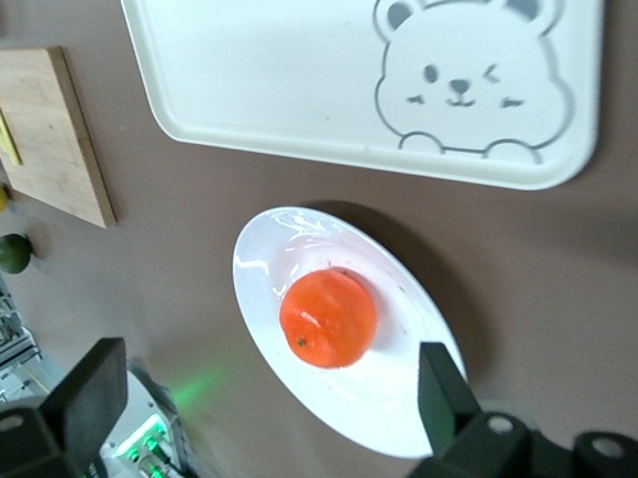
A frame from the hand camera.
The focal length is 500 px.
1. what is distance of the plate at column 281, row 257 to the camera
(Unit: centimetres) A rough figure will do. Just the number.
42
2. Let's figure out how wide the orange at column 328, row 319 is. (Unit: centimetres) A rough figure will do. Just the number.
7
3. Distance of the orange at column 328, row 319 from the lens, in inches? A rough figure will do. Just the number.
14
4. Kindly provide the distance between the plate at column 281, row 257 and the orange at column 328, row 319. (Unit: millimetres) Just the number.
85
